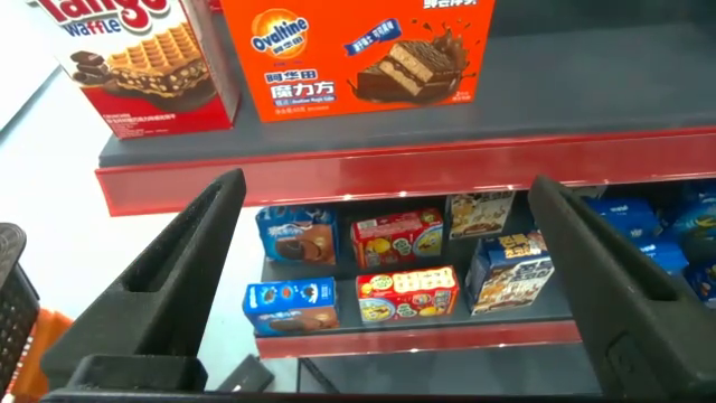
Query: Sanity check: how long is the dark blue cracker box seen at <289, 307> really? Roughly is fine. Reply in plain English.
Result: Along its longest axis, the dark blue cracker box seen at <289, 307> measures 13 centimeters.
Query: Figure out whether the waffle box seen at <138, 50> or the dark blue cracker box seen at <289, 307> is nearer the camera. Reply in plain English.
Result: Of the dark blue cracker box seen at <289, 307> and the waffle box seen at <138, 50>, the lower depth value goes to the waffle box.
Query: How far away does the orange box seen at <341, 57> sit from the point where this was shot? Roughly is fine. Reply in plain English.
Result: Measured from the camera, the orange box seen at <341, 57> is 25 centimeters away.
